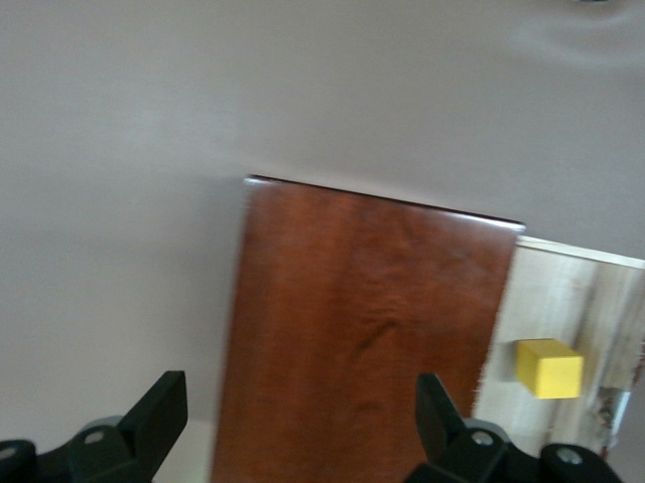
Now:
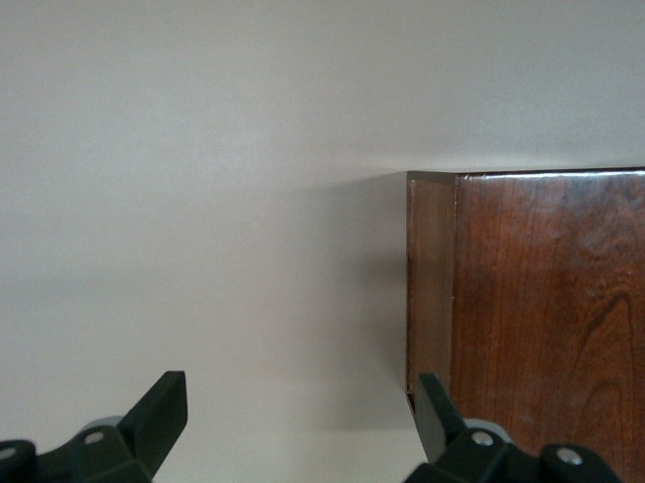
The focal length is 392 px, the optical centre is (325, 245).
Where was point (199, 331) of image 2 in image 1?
[63, 290]
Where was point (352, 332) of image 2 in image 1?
[207, 322]
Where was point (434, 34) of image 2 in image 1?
[328, 57]
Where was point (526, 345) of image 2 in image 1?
[297, 352]
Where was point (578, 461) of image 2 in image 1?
on the gripper
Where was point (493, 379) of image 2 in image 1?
[262, 379]
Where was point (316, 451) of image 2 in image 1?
hidden
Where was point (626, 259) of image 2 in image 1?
[400, 288]
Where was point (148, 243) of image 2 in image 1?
[31, 196]
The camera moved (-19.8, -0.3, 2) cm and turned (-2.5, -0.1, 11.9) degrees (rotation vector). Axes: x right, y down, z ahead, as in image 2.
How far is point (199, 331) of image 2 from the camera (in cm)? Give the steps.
In image 1: (63, 290)
Lens distortion: small
With the camera's turn undone = (63, 290) rotated by (2.5, 0.1, -11.9) degrees = (79, 325)
Disparity in x = 79 - 199 = -120 px
Pixels from centre = 79 - 325 = -246 px
Depth = (focal length × move right - pixels from centre × move ahead) / disparity = (392 × (-19.8) - (-246) × 2) / (-120) = (-7761.6 - (-492)) / (-120) = -7269.6 / (-120) = 60.6 cm
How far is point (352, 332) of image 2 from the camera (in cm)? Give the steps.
In image 1: (207, 322)
Lens distortion: small
With the camera's turn undone = (207, 322) rotated by (2.5, 0.1, -11.9) degrees = (225, 327)
Disparity in x = 225 - 352 = -127 px
Pixels from centre = 225 - 325 = -100 px
Depth = (focal length × move right - pixels from centre × move ahead) / disparity = (392 × (-19.8) - (-100) × 2) / (-127) = (-7761.6 - (-200)) / (-127) = -7561.6 / (-127) = 59.5 cm
